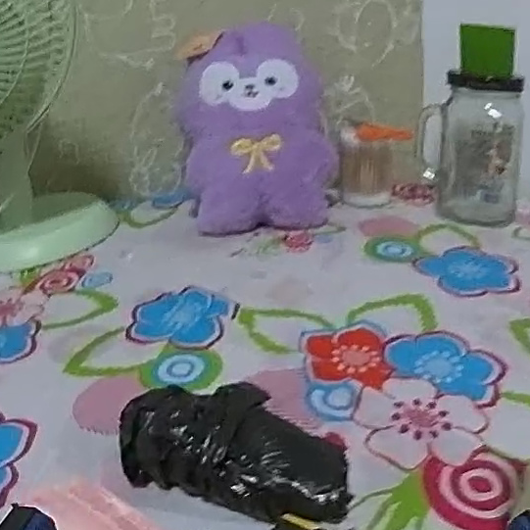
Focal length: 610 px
Is the purple plush toy small enough across to fit a 20cm opening?
A) Yes
B) No

A)

Depth estimate for the purple plush toy, please.
A) 25cm
B) 107cm
C) 221cm
D) 51cm

D)

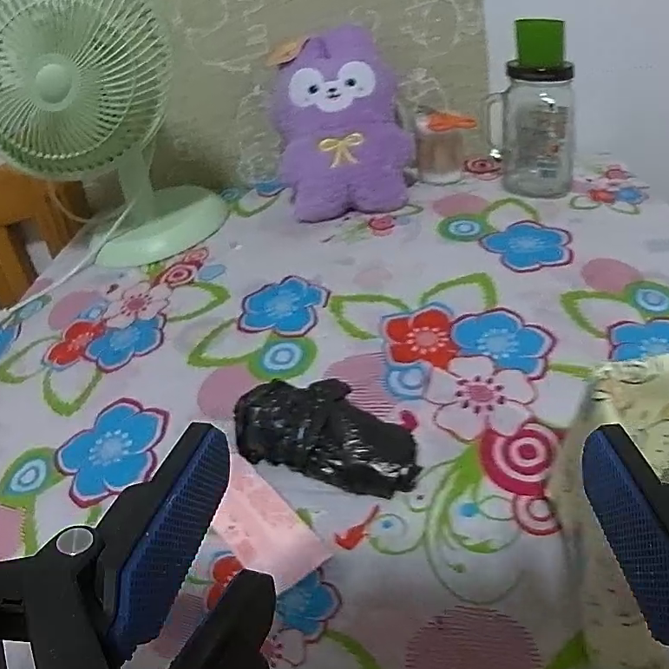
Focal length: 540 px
Depth estimate for the purple plush toy, please.
A) 91cm
B) 31cm
C) 158cm
D) 53cm

D)

